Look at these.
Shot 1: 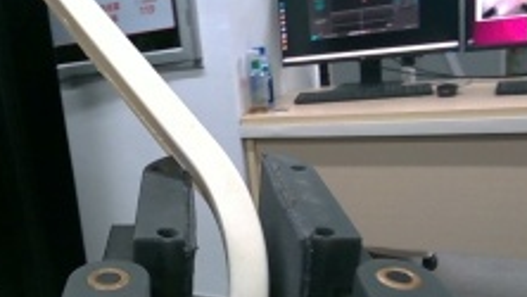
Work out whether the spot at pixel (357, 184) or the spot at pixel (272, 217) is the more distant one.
spot at pixel (357, 184)
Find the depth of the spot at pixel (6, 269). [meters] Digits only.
1.75
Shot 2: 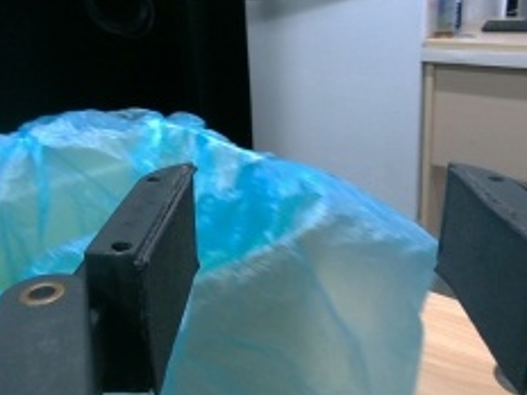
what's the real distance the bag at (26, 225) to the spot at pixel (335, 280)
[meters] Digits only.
0.16
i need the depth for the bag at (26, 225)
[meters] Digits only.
0.24
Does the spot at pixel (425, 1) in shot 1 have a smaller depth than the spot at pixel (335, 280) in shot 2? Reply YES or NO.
NO
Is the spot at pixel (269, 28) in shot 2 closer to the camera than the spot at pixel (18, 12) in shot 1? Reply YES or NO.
NO
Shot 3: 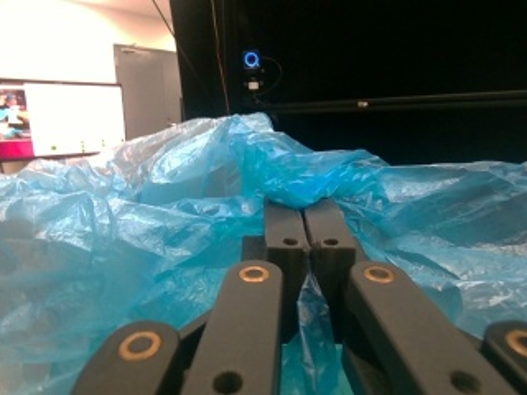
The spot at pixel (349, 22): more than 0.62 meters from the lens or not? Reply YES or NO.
YES
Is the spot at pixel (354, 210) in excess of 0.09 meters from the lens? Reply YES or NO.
YES
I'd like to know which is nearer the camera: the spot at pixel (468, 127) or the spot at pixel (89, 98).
spot at pixel (468, 127)
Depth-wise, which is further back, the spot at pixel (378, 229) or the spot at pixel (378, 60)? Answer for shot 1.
spot at pixel (378, 60)
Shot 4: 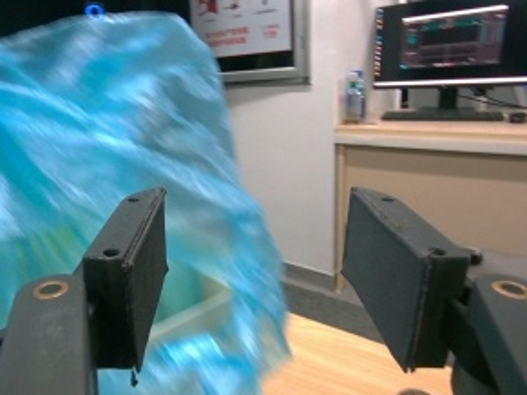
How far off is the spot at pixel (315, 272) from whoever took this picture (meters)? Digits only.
1.83
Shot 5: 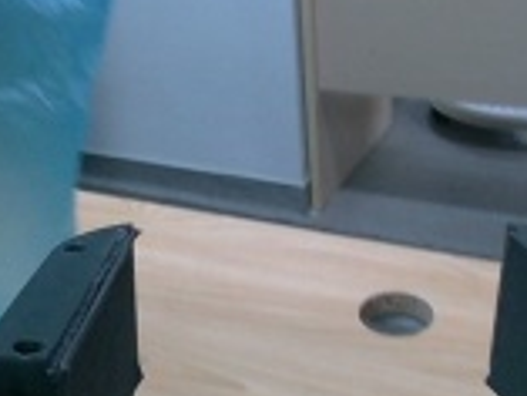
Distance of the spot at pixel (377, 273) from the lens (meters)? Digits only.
0.54
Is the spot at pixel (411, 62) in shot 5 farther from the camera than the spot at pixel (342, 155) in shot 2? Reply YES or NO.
NO
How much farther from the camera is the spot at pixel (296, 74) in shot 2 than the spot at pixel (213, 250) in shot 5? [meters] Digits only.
1.25
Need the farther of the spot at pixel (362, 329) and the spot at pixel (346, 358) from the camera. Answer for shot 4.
spot at pixel (362, 329)
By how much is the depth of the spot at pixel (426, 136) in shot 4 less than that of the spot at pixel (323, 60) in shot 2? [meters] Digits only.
0.32
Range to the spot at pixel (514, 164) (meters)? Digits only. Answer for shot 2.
1.48
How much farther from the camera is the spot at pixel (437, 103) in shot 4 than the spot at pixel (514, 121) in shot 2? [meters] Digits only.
0.45
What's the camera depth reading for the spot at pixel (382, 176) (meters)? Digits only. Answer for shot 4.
1.56
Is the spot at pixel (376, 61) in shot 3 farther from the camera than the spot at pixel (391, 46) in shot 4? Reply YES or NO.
NO
